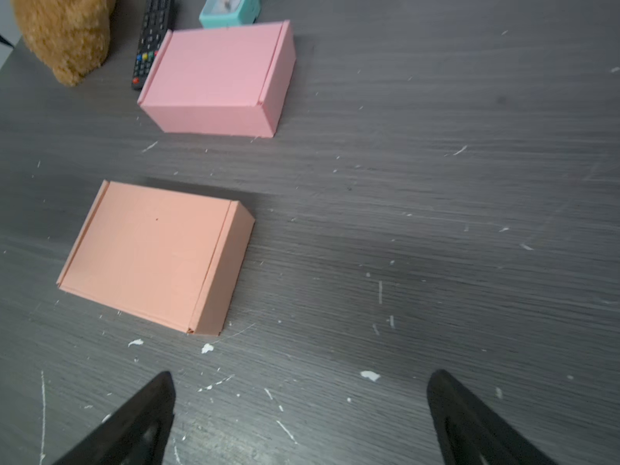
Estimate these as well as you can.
> If I'm looking through this camera, how far away is the surface at 473,240? Reply in plain English.
20.5 centimetres from the camera.
> Can you estimate how far the surface at 473,240 is from the surface at 332,225? Reply in plain English.
11.1 centimetres
> Quick one: depth of the surface at 195,309? Reply in plain English.
Its depth is about 19.2 centimetres.
> please estimate depth for the surface at 338,442
Reply in plain English.
Roughly 18.1 centimetres.
> The surface at 577,448 and the surface at 50,364: which of them is farther from the lens? Reply in plain English.
The surface at 50,364 is further.
> between the surface at 332,225 and the surface at 419,38 which is further from camera
Reply in plain English.
The surface at 419,38 lies farther out.
